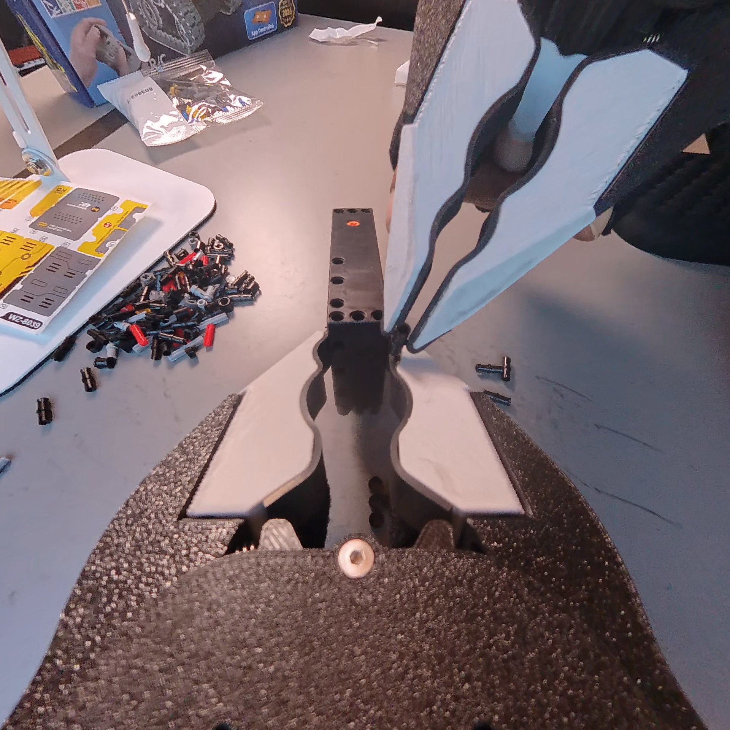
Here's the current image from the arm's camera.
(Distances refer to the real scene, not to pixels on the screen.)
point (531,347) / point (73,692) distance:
9 inches
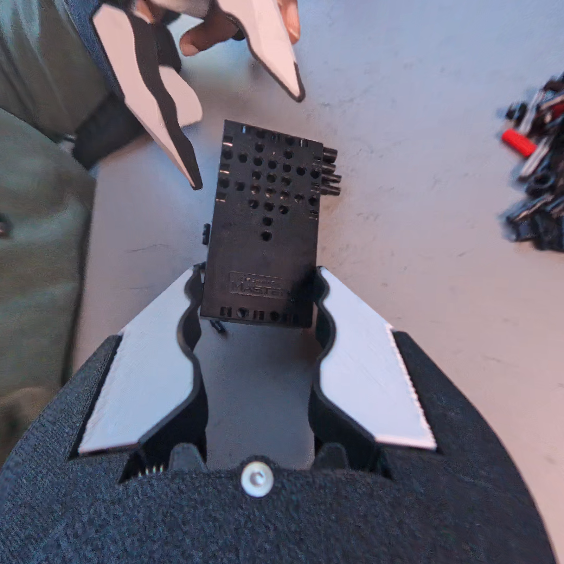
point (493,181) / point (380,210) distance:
2 inches
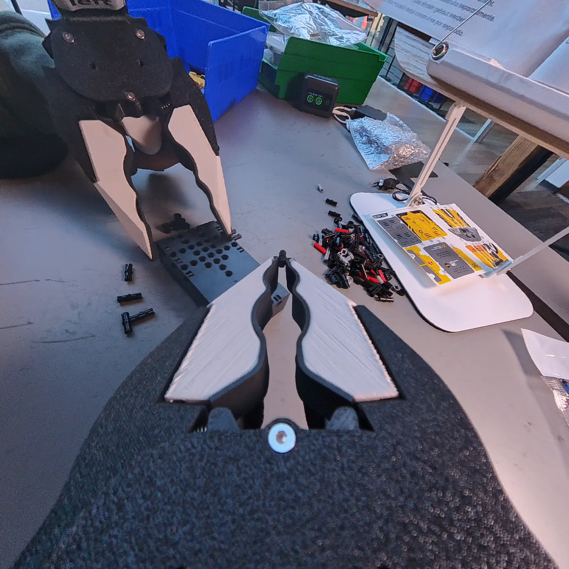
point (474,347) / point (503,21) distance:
10 inches
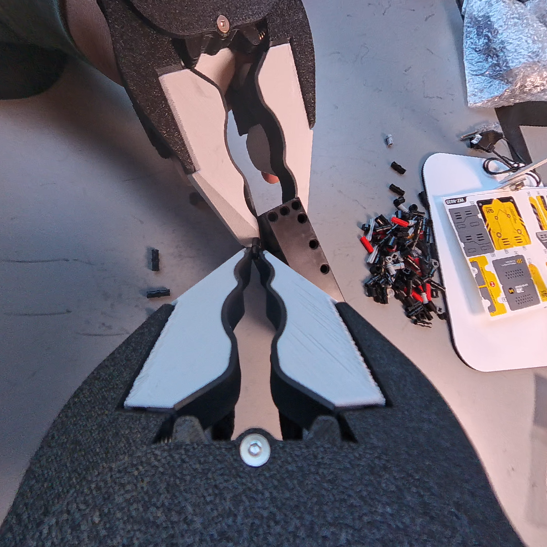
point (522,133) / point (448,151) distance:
5 inches
